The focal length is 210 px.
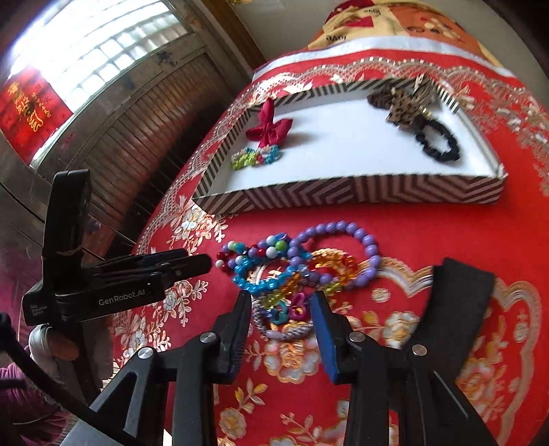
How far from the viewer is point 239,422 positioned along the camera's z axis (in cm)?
12.9

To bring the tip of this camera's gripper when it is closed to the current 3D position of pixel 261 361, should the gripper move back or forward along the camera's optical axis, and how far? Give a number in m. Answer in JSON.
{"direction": "forward", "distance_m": 0.023}

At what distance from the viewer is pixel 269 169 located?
0.854ft

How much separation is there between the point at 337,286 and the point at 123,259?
0.206 meters

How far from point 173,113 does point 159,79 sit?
121mm

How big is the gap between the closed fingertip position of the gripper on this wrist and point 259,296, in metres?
0.046

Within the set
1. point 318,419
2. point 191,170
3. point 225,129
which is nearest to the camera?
point 318,419

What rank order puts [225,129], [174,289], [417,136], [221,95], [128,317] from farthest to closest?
[221,95] > [225,129] > [128,317] > [174,289] > [417,136]

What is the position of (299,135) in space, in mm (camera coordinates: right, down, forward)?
(33, -156, 274)

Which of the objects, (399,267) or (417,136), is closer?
(399,267)

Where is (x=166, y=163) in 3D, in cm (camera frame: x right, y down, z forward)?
(-30.1, -21.9, 49.4)

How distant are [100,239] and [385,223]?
21.76 inches

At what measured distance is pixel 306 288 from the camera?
0.537 ft

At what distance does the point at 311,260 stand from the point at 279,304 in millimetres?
42

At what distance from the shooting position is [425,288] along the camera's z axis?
0.124 metres

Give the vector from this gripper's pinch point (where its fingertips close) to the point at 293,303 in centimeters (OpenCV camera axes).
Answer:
(1.2, 1.0, 3.0)

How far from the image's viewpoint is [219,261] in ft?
0.694

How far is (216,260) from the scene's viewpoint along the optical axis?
8.39 inches

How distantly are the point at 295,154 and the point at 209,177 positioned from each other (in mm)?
116

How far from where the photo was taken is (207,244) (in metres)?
0.247

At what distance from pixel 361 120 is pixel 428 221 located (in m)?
0.177

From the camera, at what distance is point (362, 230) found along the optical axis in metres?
0.161

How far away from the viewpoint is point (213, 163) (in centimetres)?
27.0

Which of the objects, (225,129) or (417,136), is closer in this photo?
(417,136)

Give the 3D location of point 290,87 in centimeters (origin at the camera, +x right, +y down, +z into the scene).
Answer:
(3.0, -33.8, 36.7)

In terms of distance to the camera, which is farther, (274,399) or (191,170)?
(191,170)

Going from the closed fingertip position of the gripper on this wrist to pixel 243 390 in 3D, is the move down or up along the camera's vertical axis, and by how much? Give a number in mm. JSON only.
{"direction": "down", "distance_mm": 85}
